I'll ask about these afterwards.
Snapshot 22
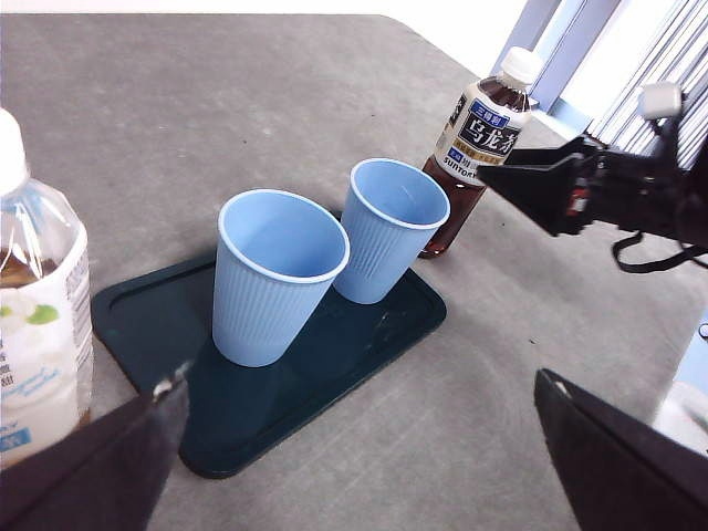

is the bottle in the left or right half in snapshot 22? Right.
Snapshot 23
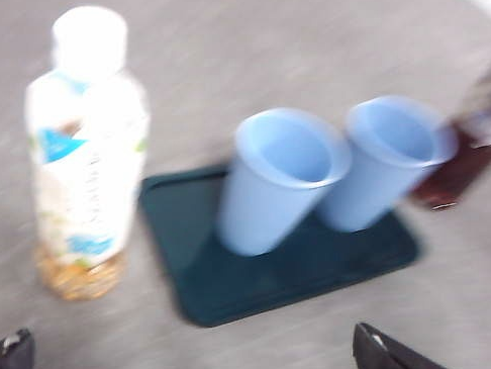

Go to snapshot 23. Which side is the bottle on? Left.
